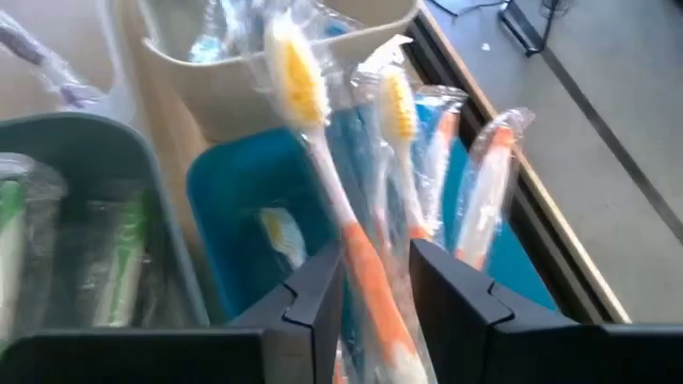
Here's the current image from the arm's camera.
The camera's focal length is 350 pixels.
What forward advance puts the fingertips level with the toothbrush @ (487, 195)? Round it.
About 5 cm along the axis.
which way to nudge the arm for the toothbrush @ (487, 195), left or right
Right for the toothbrush @ (487, 195).
